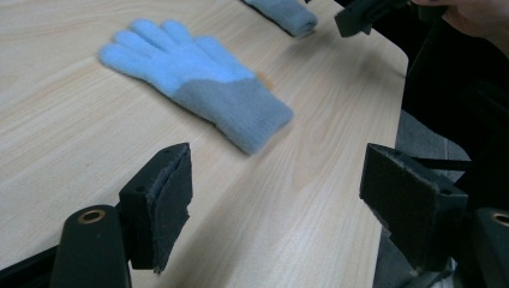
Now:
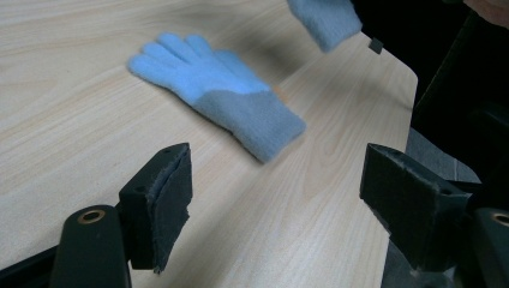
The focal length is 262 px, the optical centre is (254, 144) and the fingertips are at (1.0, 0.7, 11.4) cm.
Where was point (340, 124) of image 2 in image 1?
[329, 109]
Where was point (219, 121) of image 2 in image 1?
[200, 113]
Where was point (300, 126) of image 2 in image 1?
[287, 114]
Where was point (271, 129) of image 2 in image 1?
[256, 118]
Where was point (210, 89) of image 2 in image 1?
[190, 79]
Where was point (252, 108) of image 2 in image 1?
[236, 97]
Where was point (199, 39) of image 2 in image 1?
[177, 24]
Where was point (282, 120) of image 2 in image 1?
[268, 109]
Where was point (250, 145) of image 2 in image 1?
[234, 137]
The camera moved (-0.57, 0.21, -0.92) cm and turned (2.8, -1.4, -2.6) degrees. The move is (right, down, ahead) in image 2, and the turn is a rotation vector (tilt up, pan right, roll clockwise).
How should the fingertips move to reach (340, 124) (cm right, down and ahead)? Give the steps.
In image 1: (329, 109)
Lens distortion: small
Corrected for the turn = (329, 109) rotated by (-2.8, 1.4, 2.6) degrees = (337, 125)
Parallax in x = 337 - 340 = -3 px, too small to triangulate
Depth by eye ~ 24.8 cm
Right of the camera = (x - centre x) * depth / focal length = (340 - 254) * 24.8 / 262 = 8.1 cm
Down from the camera = (y - centre y) * depth / focal length = (124 - 144) * 24.8 / 262 = -1.9 cm
Offset = (right, down, depth) - fingertips = (8.1, -1.9, 24.8) - (1.0, 0.7, 11.4) = (7.1, -2.6, 13.4) cm
Between the fingers? no
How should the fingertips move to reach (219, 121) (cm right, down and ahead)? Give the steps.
In image 1: (200, 113)
Lens distortion: small
Corrected for the turn = (200, 113) rotated by (-2.8, 1.4, 2.6) degrees = (208, 124)
Parallax in x = 208 - 219 = -11 px
Pixels from centre = 208 - 254 = -46 px
Depth = (focal length * move right - pixels from centre * move ahead) / parallax = (262 * (-0.57) - (-46) * (-0.92)) / (-11) = (-149.34 - 42.32) / (-11) = -191.66 / (-11) = 17.4 cm
Right of the camera = (x - centre x) * depth / focal length = (219 - 254) * 17.4 / 262 = -2.3 cm
Down from the camera = (y - centre y) * depth / focal length = (121 - 144) * 17.4 / 262 = -1.5 cm
Offset = (right, down, depth) - fingertips = (-2.3, -1.5, 17.4) - (1.0, 0.7, 11.4) = (-3.3, -2.2, 6.0) cm
Between the fingers? no
